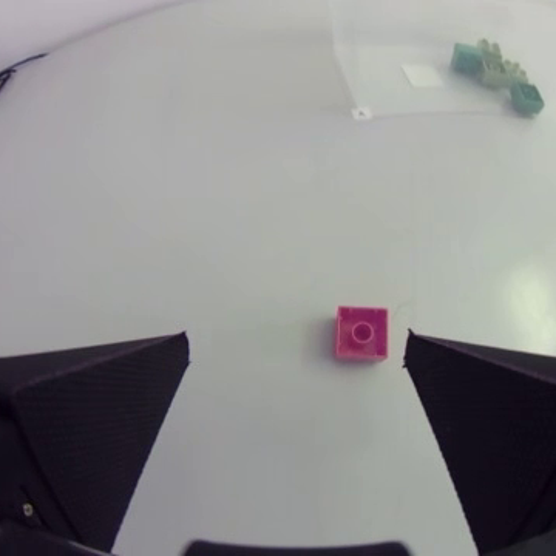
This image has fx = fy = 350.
Q1. Before I do anything, I need to know how wide the pink Duplo brick near (360, 325) is.
A1. Approx. 0.032 m

Q2. How far does the pink Duplo brick near (360, 325) lie from the point of view of this shot?
A2. Approx. 0.212 m

